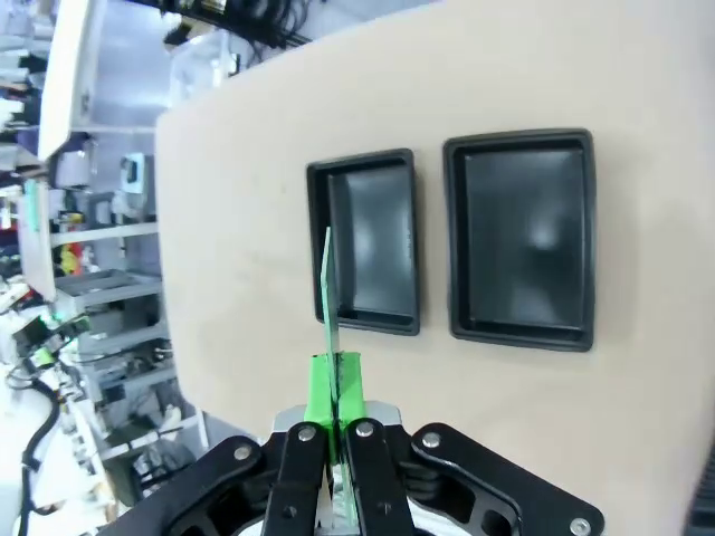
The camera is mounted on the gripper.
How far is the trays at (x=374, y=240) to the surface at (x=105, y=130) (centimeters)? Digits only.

175.8

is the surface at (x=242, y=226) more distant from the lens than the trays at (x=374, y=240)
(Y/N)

Y

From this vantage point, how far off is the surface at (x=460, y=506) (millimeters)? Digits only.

91

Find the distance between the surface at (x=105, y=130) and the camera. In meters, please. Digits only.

1.550

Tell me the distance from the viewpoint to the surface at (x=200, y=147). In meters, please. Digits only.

0.628

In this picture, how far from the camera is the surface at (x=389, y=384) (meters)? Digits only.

0.471

